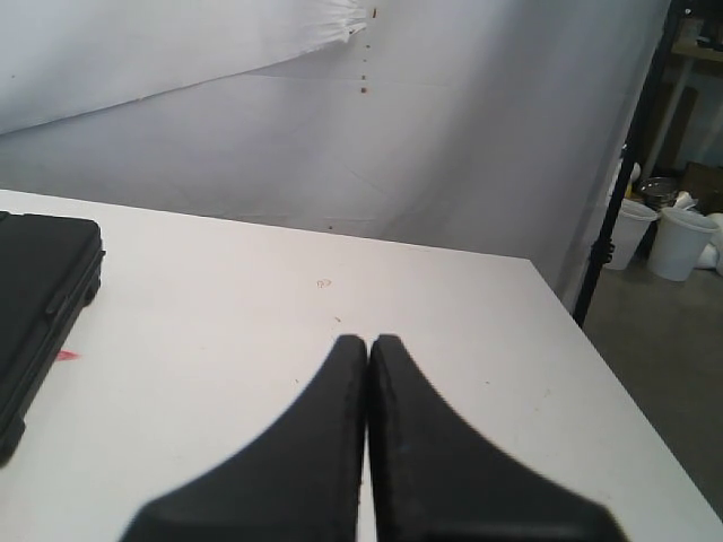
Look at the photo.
the depth at pixel (149, 163) in centimetres? Tell me briefly.

The depth is 94.8 cm.

Check: pixel (173, 473) nearer than 50 cm to camera? Write 1 for yes and 0 for no.

1

Is pixel (720, 181) in excess of 760 cm from the lens? Write 1 for yes and 0 for no.

0

